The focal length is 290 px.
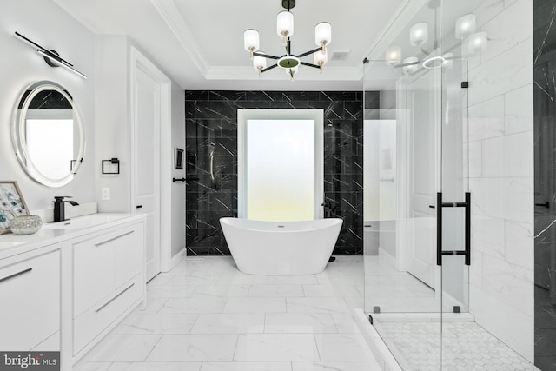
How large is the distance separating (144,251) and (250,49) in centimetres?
198

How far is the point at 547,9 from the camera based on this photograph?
1.28m

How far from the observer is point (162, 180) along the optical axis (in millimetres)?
3699

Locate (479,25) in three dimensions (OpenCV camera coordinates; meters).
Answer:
(1.04, -0.83, 1.51)

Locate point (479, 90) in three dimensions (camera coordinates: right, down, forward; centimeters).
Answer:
(108, -51, 156)

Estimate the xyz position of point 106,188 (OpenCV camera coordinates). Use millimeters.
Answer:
(-1578, 24, 2670)

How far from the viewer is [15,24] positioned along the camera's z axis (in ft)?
6.10

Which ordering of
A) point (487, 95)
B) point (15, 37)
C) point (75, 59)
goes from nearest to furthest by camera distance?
point (487, 95), point (15, 37), point (75, 59)

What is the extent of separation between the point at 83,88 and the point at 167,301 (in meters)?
2.09

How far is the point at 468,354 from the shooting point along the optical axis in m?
1.48

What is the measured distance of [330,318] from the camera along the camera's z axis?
8.07 feet

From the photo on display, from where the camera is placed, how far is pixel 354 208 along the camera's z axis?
454 cm

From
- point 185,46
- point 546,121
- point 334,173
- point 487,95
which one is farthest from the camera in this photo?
point 334,173

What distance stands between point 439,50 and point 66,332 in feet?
8.35

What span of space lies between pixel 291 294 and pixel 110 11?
299cm

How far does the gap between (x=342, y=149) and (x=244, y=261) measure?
2.26 meters

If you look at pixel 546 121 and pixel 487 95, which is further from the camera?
pixel 487 95

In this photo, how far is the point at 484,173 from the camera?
1.56 meters

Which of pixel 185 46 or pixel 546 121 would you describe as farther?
pixel 185 46

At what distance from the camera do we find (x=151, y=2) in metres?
2.21

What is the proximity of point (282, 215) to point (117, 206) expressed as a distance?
250cm

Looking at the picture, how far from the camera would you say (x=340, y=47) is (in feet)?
11.0
